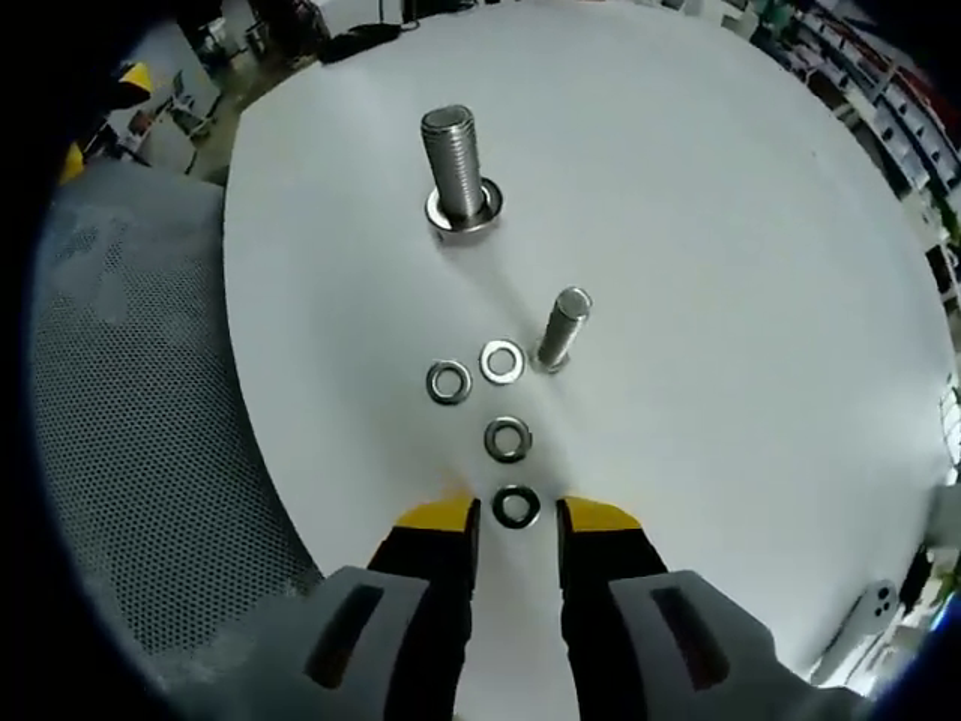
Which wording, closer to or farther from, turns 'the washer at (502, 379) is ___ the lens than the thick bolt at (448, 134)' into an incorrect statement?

closer to

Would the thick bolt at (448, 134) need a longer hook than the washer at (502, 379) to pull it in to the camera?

no

